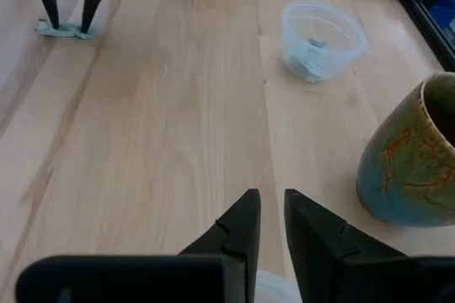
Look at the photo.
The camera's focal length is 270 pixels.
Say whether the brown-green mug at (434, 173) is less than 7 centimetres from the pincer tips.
no
